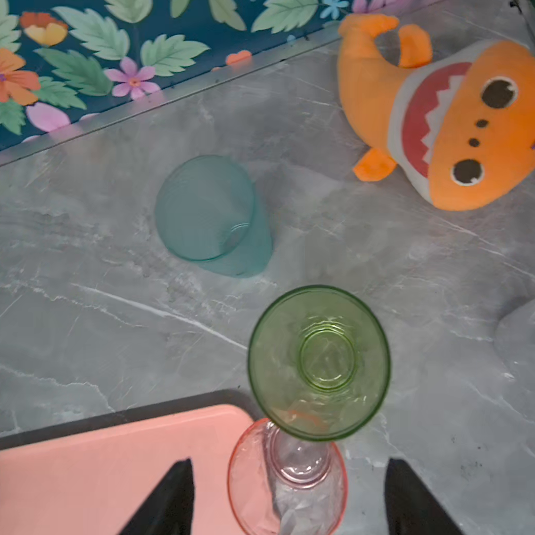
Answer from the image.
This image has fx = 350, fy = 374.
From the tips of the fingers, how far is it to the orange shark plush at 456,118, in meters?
Something like 0.276 meters.
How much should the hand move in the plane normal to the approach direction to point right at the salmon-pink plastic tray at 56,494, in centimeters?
Move the gripper 22.7 centimeters to the left and 24.6 centimeters down.
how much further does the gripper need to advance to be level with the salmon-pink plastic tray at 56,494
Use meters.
Estimated 0.158 meters.
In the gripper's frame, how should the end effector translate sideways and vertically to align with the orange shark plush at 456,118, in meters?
The in-plane displacement from the gripper axis to the orange shark plush at 456,118 amounts to 0.134 meters to the right and 0.075 meters up.
